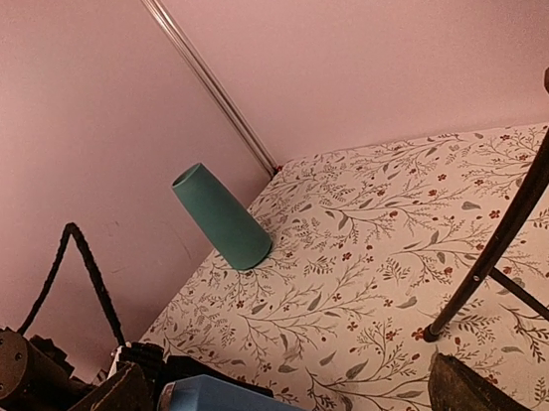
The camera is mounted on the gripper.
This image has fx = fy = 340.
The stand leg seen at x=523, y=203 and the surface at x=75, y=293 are 796 mm apart.
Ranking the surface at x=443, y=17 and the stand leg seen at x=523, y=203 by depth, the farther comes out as the surface at x=443, y=17.
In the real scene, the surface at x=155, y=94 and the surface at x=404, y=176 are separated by 629 mm, point to point.
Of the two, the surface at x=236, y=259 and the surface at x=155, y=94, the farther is the surface at x=155, y=94.
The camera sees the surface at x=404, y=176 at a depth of 594 mm.
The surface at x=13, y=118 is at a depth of 571 mm.
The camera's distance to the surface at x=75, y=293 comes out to 654 mm.
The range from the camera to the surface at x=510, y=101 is 490 mm.
